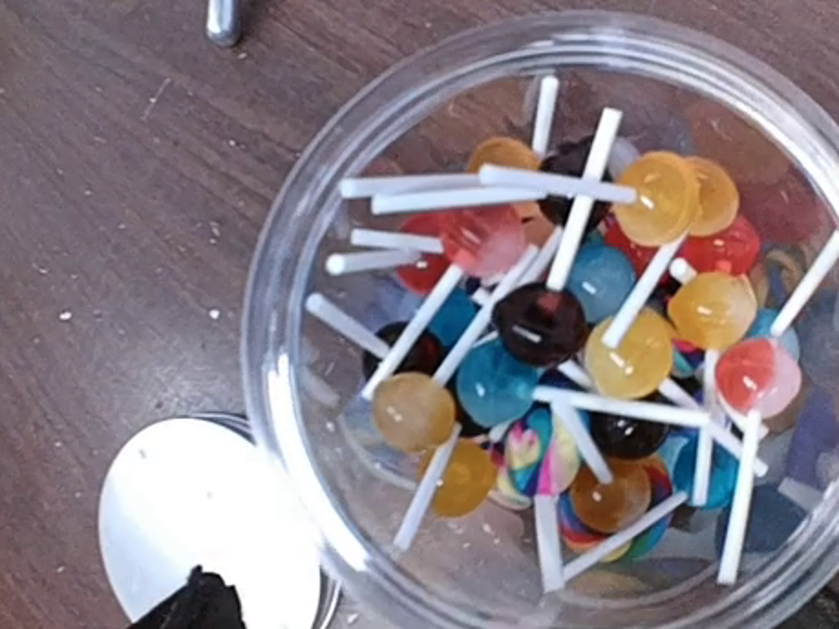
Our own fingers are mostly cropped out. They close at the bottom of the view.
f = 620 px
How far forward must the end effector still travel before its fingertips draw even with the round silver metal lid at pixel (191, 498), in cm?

About 6 cm

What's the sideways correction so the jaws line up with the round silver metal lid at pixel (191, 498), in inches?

4 in left

